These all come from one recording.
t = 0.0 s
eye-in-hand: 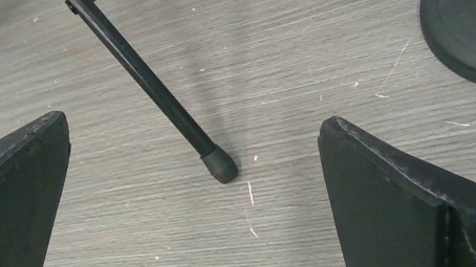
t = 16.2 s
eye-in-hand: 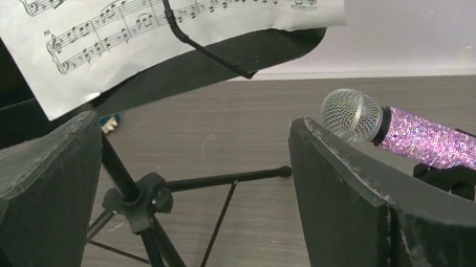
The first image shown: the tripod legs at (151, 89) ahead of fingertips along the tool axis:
10.3 centimetres
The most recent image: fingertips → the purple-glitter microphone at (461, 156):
35.9 centimetres
